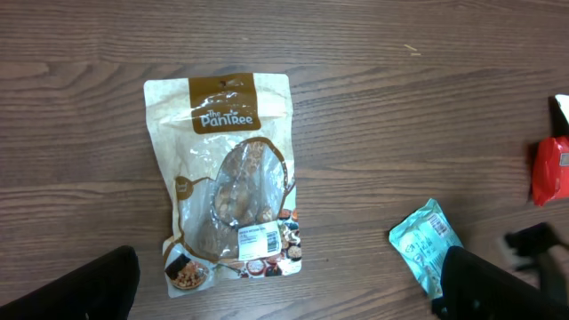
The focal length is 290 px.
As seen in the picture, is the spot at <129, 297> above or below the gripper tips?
below
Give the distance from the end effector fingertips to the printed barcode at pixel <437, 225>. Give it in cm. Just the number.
35.0
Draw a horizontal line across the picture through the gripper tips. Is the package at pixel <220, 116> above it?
yes
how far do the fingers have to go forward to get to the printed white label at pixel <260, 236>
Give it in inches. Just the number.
6.9
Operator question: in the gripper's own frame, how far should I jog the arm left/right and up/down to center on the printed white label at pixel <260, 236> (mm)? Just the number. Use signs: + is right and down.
(-28, 141)
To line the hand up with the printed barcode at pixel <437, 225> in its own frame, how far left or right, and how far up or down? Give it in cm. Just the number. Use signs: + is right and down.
(20.0, 17.0)
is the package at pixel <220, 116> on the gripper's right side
no
